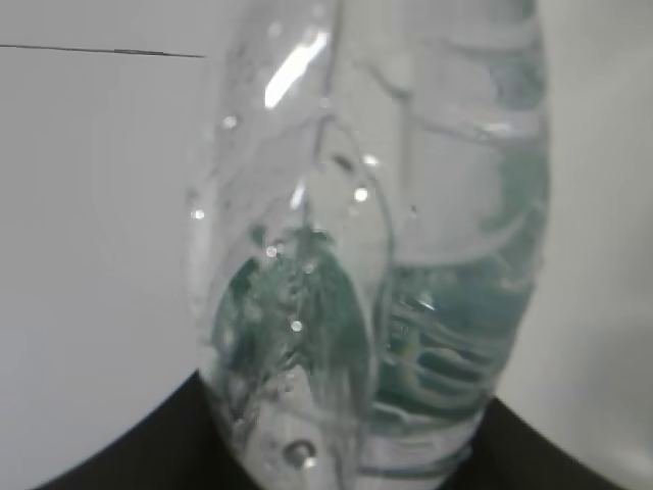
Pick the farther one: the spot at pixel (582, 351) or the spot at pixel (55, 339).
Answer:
the spot at pixel (55, 339)
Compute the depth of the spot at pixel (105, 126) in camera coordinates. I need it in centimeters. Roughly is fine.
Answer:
42 cm
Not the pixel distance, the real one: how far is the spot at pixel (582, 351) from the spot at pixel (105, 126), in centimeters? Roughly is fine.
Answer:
38 cm
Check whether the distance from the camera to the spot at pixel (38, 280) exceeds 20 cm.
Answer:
yes
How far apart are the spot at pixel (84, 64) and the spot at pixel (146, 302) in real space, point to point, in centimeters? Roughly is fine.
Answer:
22 cm
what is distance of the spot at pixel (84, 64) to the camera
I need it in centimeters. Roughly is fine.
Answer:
44 cm
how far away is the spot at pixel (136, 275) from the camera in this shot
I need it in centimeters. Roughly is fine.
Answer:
39 cm
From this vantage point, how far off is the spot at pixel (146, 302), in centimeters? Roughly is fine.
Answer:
38 cm
